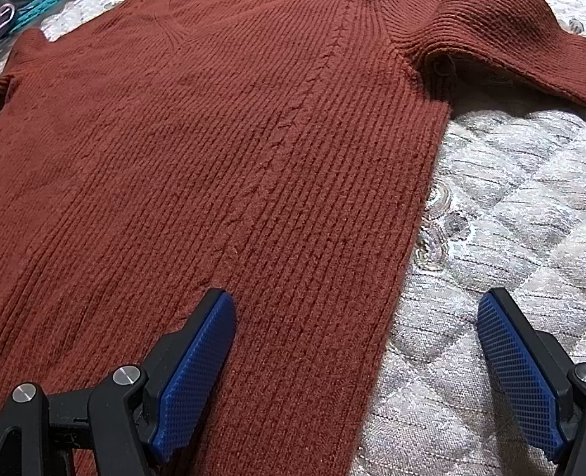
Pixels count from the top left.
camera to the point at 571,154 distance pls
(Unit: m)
Roughly 0.141 m.
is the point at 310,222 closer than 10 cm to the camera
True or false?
False.
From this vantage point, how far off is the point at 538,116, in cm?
Roughly 15.6 cm.
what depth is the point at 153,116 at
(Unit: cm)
Roughly 19.4 cm.
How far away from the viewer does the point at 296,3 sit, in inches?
Roughly 9.9 in.
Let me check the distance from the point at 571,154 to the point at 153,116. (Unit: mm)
Roughly 210 mm.
